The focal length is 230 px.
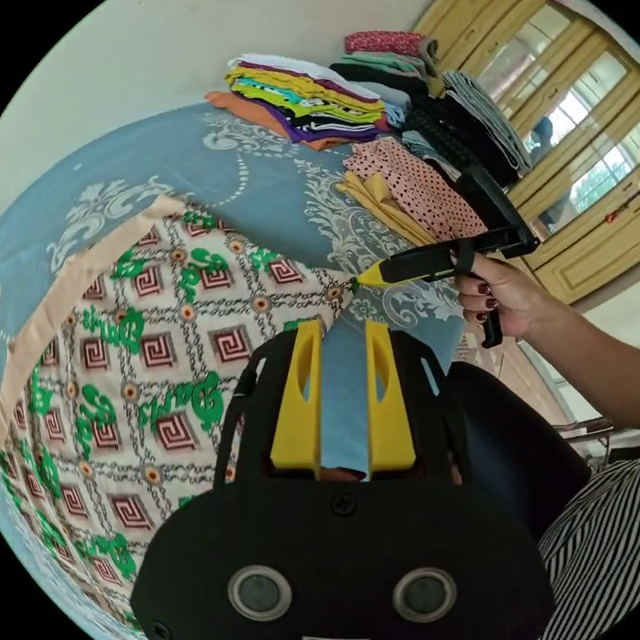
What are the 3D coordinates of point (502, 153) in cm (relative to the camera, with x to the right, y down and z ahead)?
(58.6, -56.9, 48.4)

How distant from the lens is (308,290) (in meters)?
0.304

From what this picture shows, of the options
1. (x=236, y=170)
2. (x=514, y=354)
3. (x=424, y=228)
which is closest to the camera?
(x=236, y=170)

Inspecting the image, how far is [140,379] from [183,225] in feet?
0.706

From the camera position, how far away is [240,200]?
0.359m

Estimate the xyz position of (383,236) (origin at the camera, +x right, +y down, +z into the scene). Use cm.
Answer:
(12.9, -17.5, 44.6)

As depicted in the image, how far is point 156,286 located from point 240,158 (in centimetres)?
35.4

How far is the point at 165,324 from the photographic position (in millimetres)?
230

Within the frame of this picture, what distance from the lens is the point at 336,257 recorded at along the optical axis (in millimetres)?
375

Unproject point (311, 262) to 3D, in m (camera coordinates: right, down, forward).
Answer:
(-0.015, -0.089, 0.351)

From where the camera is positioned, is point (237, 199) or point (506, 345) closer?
point (237, 199)

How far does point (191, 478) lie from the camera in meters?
0.173

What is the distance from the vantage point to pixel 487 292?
0.644ft

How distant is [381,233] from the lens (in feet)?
1.473

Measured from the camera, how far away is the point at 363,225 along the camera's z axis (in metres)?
0.438

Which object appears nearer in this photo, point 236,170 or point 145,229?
point 145,229

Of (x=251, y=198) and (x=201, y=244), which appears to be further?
(x=251, y=198)

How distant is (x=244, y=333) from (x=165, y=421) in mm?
130

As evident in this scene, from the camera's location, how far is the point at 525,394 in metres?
1.471

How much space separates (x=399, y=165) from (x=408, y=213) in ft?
0.736

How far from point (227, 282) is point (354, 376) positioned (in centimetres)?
20.1

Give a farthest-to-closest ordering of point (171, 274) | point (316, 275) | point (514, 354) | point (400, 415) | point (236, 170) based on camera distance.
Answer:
point (514, 354), point (236, 170), point (316, 275), point (171, 274), point (400, 415)

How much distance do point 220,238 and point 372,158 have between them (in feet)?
1.343
